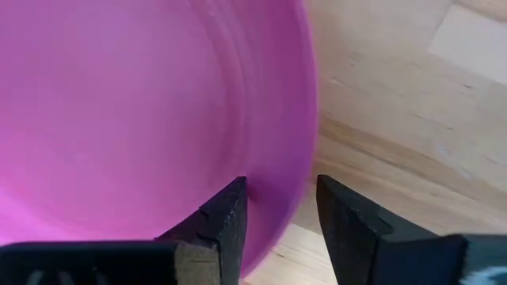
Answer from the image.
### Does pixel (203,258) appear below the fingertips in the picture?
yes

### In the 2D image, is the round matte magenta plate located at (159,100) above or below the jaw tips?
above

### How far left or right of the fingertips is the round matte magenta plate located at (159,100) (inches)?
2.1 inches to the left

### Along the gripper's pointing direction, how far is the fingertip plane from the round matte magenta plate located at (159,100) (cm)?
1.6 centimeters

